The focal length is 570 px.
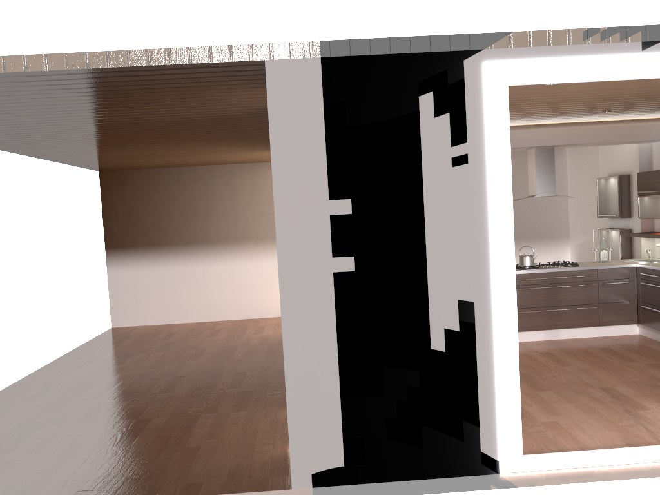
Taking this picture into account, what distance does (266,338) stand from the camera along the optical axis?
27.3 feet

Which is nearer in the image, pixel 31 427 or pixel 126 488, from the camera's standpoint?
pixel 126 488

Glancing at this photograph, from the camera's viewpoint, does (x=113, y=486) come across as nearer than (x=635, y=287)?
Yes

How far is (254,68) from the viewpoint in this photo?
12.1 ft

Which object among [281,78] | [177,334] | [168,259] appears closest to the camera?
[281,78]

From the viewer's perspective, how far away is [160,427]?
4896 millimetres

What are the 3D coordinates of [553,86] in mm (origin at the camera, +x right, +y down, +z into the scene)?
(1886, -1354, 4813)

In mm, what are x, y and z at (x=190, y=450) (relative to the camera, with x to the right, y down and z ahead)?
(-1065, 1552, 4361)

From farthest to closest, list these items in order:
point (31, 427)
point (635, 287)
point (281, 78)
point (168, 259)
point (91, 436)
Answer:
1. point (168, 259)
2. point (635, 287)
3. point (31, 427)
4. point (91, 436)
5. point (281, 78)

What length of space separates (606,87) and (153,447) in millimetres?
4842

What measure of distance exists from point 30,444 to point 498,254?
4.00 meters

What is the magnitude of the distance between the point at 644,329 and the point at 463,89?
16.8 ft

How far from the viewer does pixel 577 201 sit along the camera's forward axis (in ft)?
32.0

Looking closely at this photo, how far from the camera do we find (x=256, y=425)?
4828 mm

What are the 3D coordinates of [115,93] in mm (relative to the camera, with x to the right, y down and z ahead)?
(-1554, -1116, 4133)

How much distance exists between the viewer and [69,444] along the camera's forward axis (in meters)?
4.63

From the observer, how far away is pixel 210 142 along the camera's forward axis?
22.8 ft

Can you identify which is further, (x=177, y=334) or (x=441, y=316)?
(x=177, y=334)

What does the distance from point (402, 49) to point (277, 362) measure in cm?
438

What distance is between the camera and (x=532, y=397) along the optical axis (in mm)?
5100

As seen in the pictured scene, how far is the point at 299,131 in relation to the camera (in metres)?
3.53

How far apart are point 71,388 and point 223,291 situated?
12.8 feet

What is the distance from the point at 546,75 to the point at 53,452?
14.8 feet
